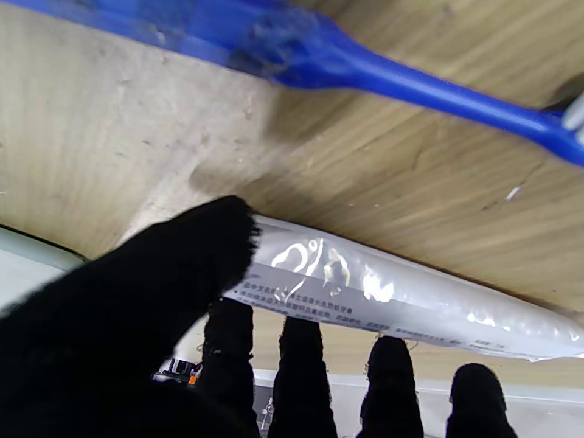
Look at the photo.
Roughly how far is the blue toothbrush located at (412, 79) from point (506, 80) in the actual scene (cm)?
=> 2.1 centimeters
How much distance separates the camera from point (455, 314)?
[A] 14.0 centimeters
[B] 52.4 centimeters
[C] 27.1 centimeters
=> [A]
the depth at the blue toothbrush located at (412, 79)?
[A] 11.7 centimeters
[B] 6.7 centimeters
=> [B]
Work out how far the white toothpaste tube located at (412, 295) is from the camera's viewpoint.
[A] 4.4 centimeters
[B] 7.8 centimeters
[C] 13.7 centimeters
=> [C]
I want to know how far point (31, 250) is from the camera.
[A] 22.5 centimeters
[B] 14.1 centimeters
[C] 35.9 centimeters
=> [A]
What's nearer the camera in this picture, point (364, 323) or point (358, 408)?
[A] point (364, 323)
[B] point (358, 408)
=> [A]
Need depth of point (563, 188) from the camera.
[A] 9.0 centimeters
[B] 5.5 centimeters
[C] 14.8 centimeters
[D] 24.3 centimeters
=> [A]
I'd like the distance from the camera to point (64, 125).
[A] 6.8 centimeters
[B] 11.7 centimeters
=> [B]
